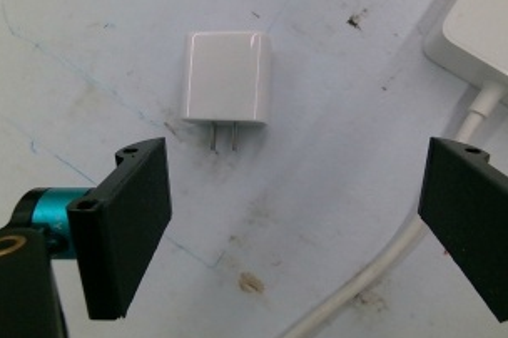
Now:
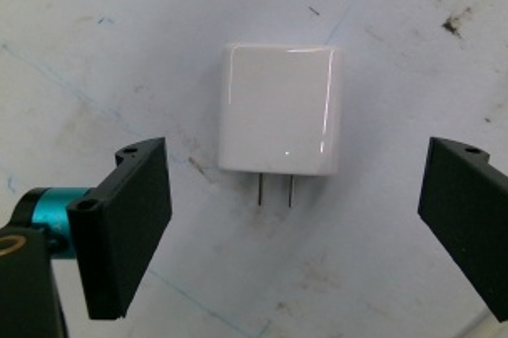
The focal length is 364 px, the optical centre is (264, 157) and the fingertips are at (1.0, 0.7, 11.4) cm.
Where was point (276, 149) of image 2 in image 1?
[222, 103]
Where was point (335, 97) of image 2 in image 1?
[264, 67]
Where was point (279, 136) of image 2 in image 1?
[225, 94]
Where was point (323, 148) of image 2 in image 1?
[254, 101]
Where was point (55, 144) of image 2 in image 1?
[68, 115]
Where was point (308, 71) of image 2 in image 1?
[244, 49]
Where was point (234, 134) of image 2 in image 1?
[192, 94]
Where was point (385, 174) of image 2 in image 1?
[310, 131]
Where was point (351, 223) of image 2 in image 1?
[286, 169]
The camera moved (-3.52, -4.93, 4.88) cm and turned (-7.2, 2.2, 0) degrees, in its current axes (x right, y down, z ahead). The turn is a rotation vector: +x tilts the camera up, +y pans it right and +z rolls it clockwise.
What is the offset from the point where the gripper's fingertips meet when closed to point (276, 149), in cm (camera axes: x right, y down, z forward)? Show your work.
Match in image 1: (222, 103)
Lens distortion: small
With the camera's turn undone = (222, 103) rotated by (7.2, -2.2, 0) degrees = (206, 55)
Parallax in y = 55 - 149 = -94 px
Pixels from centre = 55 - 157 = -102 px
Depth = (focal length * move down - pixels from centre * move ahead) / parallax = (364 * (-4.93) - (-102) * 4.88) / (-94) = (-1794.52 - (-497.76)) / (-94) = -1296.76 / (-94) = 13.8 cm
Right of the camera = (x - centre x) * depth / focal length = (276 - 264) * 13.8 / 364 = 0.5 cm
Down from the camera = (y - centre y) * depth / focal length = (149 - 157) * 13.8 / 364 = -0.3 cm
From the fingertips = (right, down, depth) - fingertips = (0.5, -0.3, 13.8) - (1.0, 0.7, 11.4) = (-0.5, -1.0, 2.4) cm
If I closed now, would that point be between the fingertips? no
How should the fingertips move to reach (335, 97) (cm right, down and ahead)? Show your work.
Match in image 1: (264, 67)
Lens distortion: small
With the camera's turn undone = (264, 67) rotated by (7.2, -2.2, 0) degrees = (250, 17)
Parallax in x = 250 - 335 = -85 px
Pixels from centre = 250 - 264 = -14 px
Depth = (focal length * move right - pixels from centre * move ahead) / parallax = (364 * (-3.52) - (-14) * 4.88) / (-85) = (-1281.28 - (-68.32)) / (-85) = -1212.96 / (-85) = 14.3 cm
Right of the camera = (x - centre x) * depth / focal length = (335 - 264) * 14.3 / 364 = 2.8 cm
Down from the camera = (y - centre y) * depth / focal length = (97 - 157) * 14.3 / 364 = -2.4 cm
From the fingertips = (right, down, depth) - fingertips = (2.8, -2.4, 14.3) - (1.0, 0.7, 11.4) = (1.8, -3.1, 2.9) cm
If I closed now, would that point be between the fingertips? no
